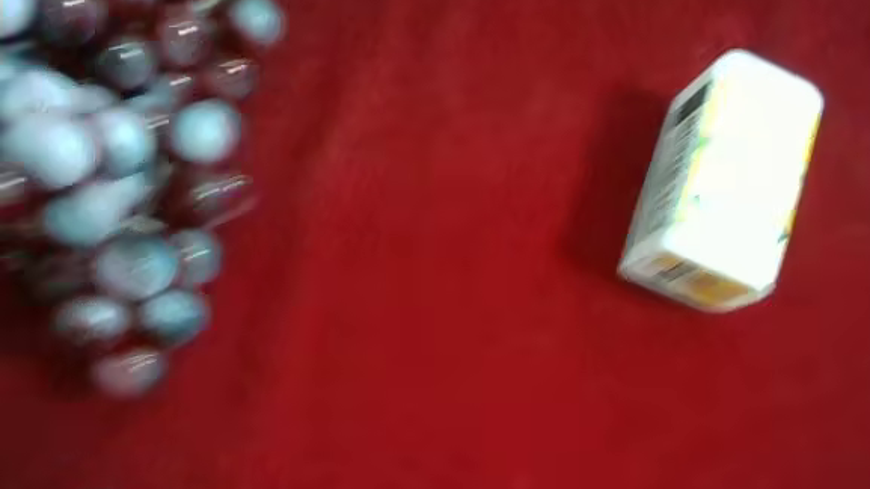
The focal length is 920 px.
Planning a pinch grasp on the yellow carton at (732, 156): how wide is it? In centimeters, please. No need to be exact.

Just about 6 cm.

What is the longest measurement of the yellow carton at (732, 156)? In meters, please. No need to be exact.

Around 0.09 m long.

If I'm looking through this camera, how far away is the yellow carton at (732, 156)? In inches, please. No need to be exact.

12 in or so.

